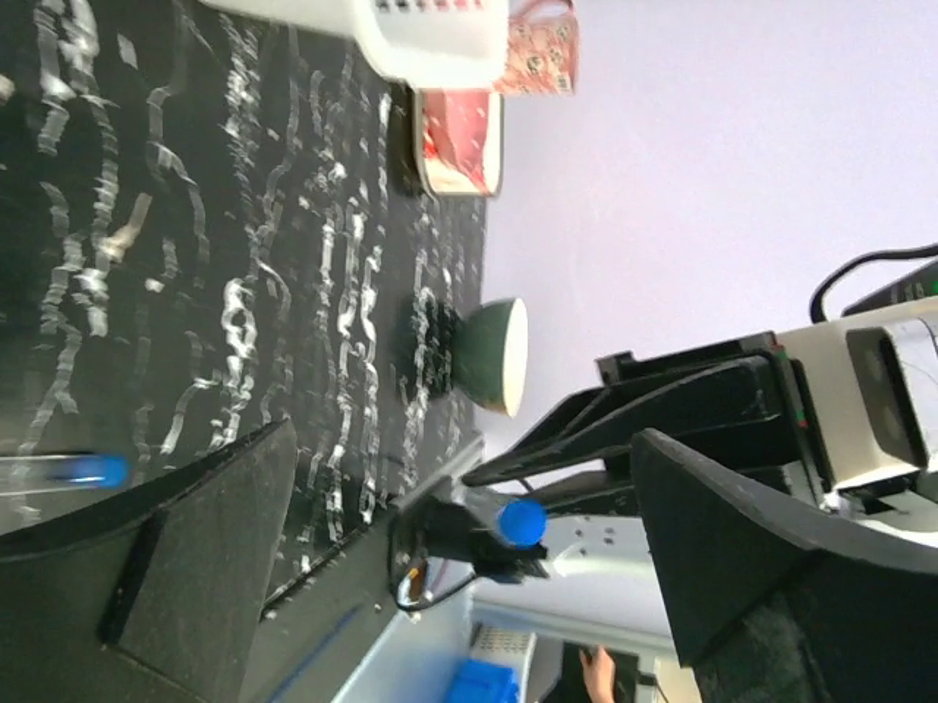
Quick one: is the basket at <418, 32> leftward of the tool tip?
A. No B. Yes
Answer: B
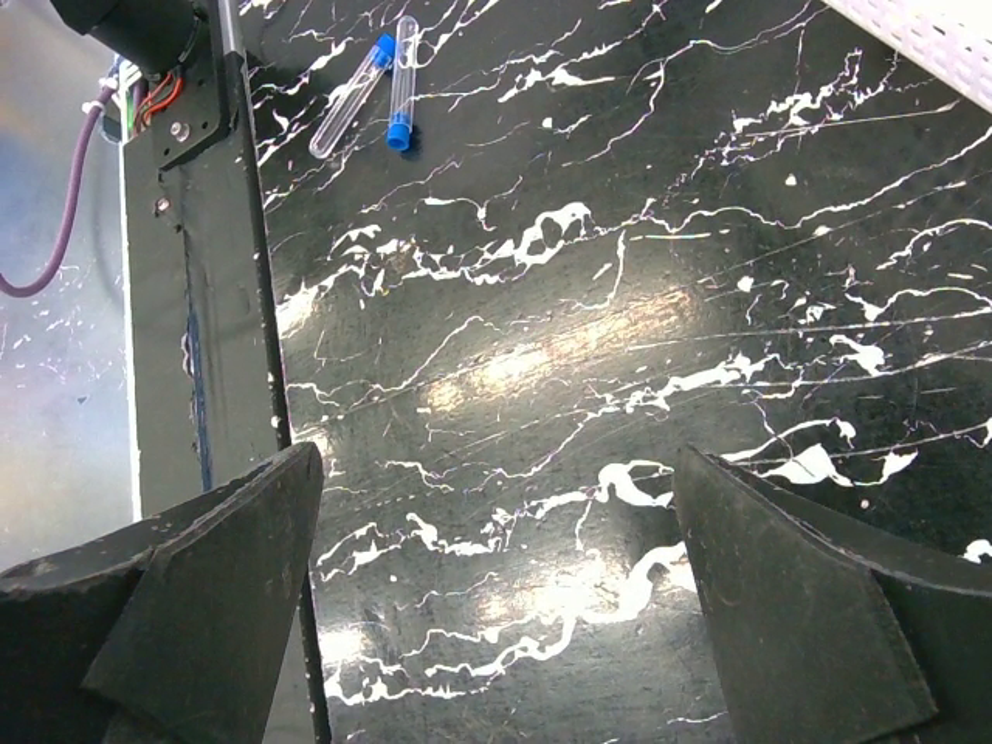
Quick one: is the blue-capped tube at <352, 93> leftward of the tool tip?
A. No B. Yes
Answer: B
